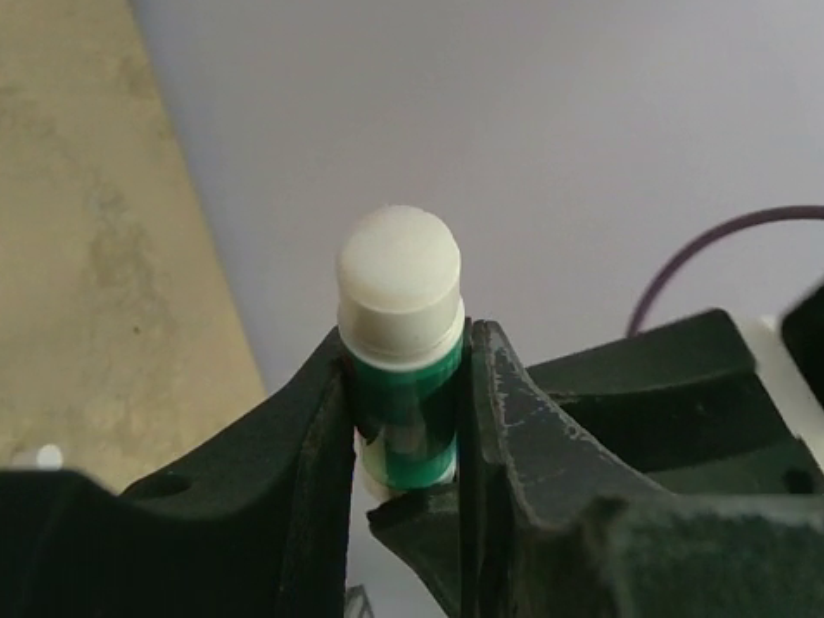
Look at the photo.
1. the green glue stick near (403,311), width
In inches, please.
0.7 inches or so.
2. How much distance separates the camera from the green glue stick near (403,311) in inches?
I'd say 4.1 inches.
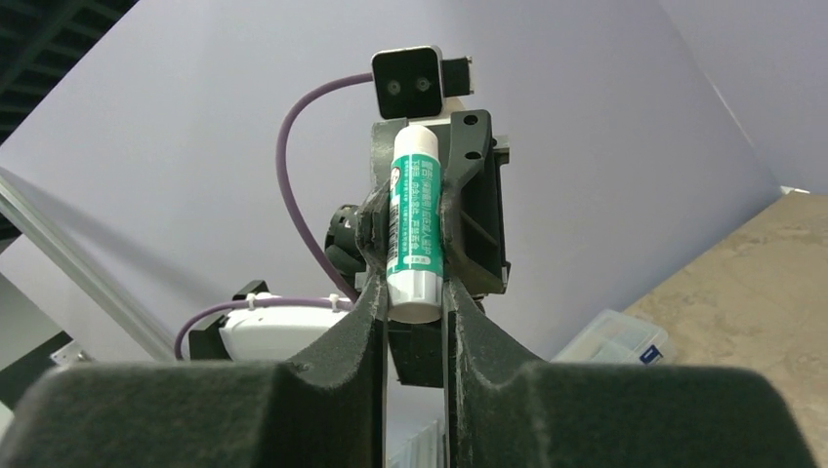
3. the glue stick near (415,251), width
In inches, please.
0.7 inches or so.
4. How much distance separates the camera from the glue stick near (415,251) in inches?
I'd say 5.4 inches.
